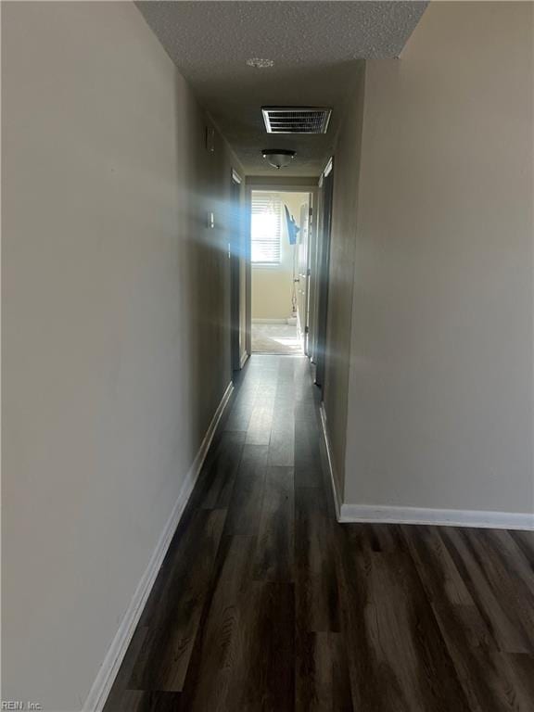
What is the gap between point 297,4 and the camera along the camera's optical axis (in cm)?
152

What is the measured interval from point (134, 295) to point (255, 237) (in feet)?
22.7

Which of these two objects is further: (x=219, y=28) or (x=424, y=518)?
(x=424, y=518)

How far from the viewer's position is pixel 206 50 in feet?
6.33

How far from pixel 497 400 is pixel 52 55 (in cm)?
224

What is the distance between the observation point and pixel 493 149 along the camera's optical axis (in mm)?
2066

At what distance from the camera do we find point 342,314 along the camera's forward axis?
2666 mm

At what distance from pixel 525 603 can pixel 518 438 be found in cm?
77

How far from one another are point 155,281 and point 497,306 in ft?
5.18

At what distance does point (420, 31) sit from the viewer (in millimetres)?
1967

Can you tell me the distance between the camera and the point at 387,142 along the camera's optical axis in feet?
6.81

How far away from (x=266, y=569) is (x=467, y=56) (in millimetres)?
2384

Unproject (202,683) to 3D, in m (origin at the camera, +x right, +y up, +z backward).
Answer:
(-0.21, -1.08, -1.54)

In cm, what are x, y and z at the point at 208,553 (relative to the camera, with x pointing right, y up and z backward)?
(-28, -92, -219)

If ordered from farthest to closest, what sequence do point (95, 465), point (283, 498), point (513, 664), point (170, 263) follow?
point (283, 498) → point (170, 263) → point (513, 664) → point (95, 465)

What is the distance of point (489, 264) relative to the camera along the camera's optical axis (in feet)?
7.14

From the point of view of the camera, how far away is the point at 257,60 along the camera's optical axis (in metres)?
2.01

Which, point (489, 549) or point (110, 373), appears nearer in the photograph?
point (110, 373)

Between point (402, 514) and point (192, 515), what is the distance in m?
1.11

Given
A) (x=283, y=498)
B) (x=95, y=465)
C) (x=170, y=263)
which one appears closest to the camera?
(x=95, y=465)

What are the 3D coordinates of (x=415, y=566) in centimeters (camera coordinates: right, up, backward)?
(67, -95, -212)

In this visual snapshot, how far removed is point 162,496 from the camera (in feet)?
7.02

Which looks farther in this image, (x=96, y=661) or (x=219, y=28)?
(x=219, y=28)
